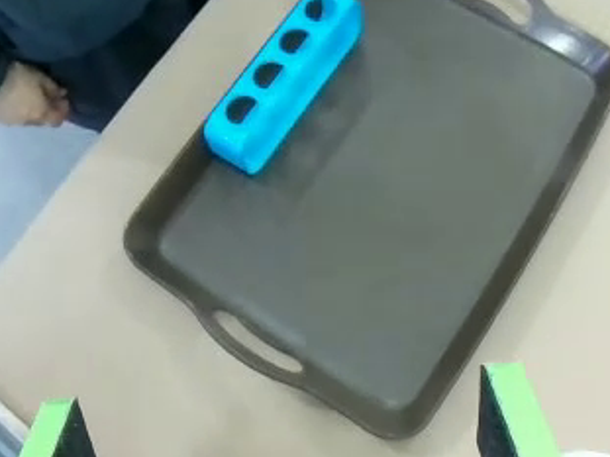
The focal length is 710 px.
Q: Give the 3D distance separating the point at column 281, row 387 and the point at column 244, row 6.
A: The distance of the point at column 281, row 387 from the point at column 244, row 6 is about 35.8 cm.
Q: Measure the straight-line distance from the point at column 522, row 389 to the point at column 583, row 218.
A: The real-world distance between the point at column 522, row 389 and the point at column 583, row 218 is approximately 49.4 cm.
Q: Work out how far the point at column 212, row 348 is from the point at column 387, row 228.
A: The actual distance between the point at column 212, row 348 and the point at column 387, row 228 is close to 17.1 cm.
